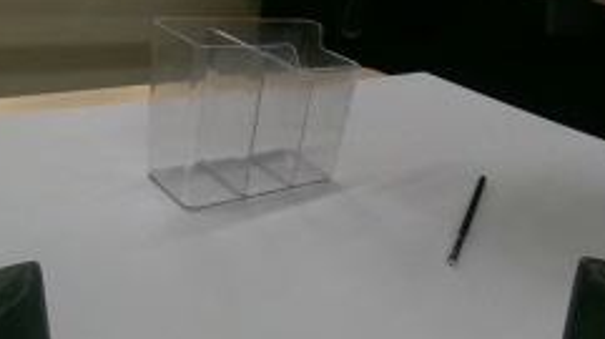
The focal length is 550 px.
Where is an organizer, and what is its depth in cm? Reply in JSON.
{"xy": [252, 89], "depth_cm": 31.5}
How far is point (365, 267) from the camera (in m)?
0.32
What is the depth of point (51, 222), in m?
0.31
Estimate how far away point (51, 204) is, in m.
0.32
